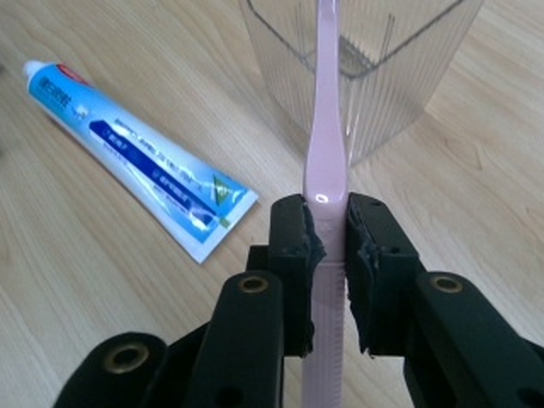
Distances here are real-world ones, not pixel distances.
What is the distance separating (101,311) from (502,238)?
0.868 feet

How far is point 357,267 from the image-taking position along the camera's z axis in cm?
8.5

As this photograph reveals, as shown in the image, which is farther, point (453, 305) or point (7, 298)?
point (7, 298)

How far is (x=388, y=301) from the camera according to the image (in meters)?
0.075

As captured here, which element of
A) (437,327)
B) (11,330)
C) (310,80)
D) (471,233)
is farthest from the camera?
(11,330)

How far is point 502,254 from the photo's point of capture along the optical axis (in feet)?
0.733

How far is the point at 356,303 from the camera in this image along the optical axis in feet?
0.279

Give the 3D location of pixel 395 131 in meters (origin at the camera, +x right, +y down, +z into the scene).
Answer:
(0.086, -0.050, 0.253)

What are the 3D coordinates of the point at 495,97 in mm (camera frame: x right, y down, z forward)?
(164, -78, 261)

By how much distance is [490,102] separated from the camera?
26.0 centimetres

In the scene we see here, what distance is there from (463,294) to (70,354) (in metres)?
0.253

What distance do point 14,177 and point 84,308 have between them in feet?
0.412

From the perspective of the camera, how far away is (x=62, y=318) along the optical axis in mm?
251

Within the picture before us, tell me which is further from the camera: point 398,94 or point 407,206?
point 407,206

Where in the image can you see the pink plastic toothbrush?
(325, 128)

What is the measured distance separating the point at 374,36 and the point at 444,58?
0.253 feet

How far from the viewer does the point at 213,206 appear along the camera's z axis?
0.249 metres

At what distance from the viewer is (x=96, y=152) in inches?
10.46
